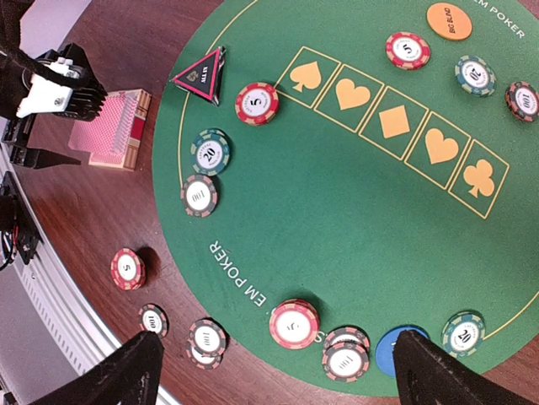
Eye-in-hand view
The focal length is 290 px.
- From the wrist cam's point of view, where is the small red-rimmed black triangle relative to the gripper's aim, horizontally and vertically? Give it in mm. Tell me briefly.
- Go 76 millimeters to the left and 92 millimeters up.
- Tool tip moves 90 millimeters along its heading. Still short of the small red-rimmed black triangle afterwards? Write 1 for yes and 0 for no.
- 1
